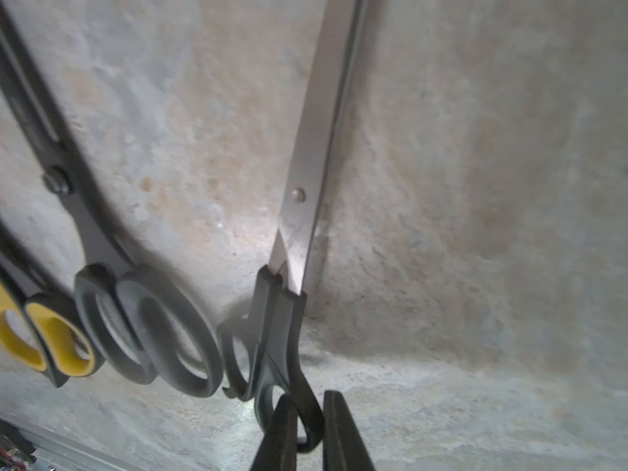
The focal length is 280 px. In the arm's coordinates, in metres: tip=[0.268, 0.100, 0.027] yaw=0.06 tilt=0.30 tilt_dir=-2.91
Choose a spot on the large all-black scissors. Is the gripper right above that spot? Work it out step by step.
Large all-black scissors: at (123, 289)
Where the gripper would land: (311, 404)
Error right in the picture ≈ -0.080 m
Error up in the picture ≈ 0.022 m
Picture right, in the arm's axes = (cos(yaw), sin(yaw)) = (cos(0.06), sin(0.06)) = (0.998, 0.060)
Picture up, in the arm's axes = (-sin(yaw), cos(yaw)) = (-0.060, 0.998)
Move = error right × picture right + error up × picture up = -0.080 × (0.998, 0.060) + 0.022 × (-0.060, 0.998) = (-0.081, 0.017) m
New position = tip + move = (0.268, 0.100) + (-0.081, 0.017) = (0.187, 0.117) m
Length of the move = √((-0.081)² + 0.017²) = 0.083 m
Lined up (within 0.02 m)? 0.083 ≥ 0.02, so no
